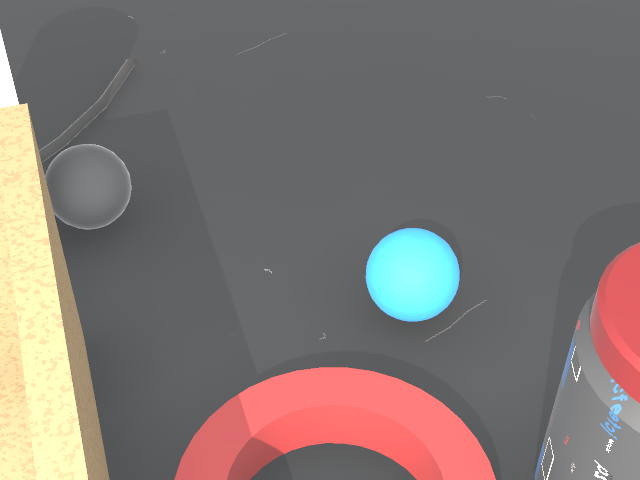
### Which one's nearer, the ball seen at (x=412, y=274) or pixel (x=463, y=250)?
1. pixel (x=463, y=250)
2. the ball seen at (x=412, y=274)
2

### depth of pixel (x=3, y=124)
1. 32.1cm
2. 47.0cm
1

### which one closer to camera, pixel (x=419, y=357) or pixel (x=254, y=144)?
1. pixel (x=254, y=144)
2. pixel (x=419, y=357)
2

